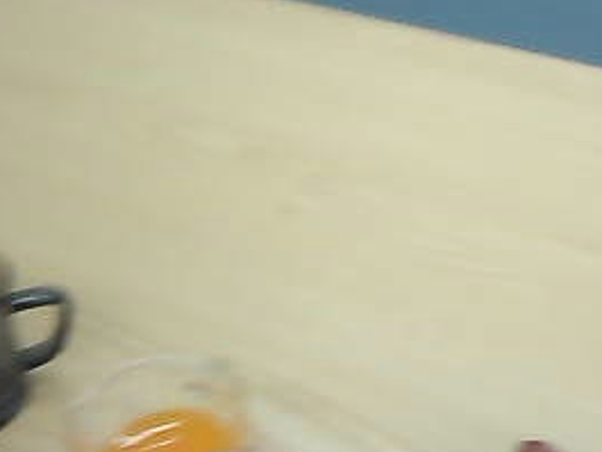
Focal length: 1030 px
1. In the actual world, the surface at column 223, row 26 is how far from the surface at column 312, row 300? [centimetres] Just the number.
31
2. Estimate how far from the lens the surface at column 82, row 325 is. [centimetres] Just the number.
51
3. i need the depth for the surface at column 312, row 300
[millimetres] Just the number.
514
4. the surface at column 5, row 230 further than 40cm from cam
yes
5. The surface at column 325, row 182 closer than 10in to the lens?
no
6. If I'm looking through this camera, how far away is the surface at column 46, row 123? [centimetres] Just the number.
66
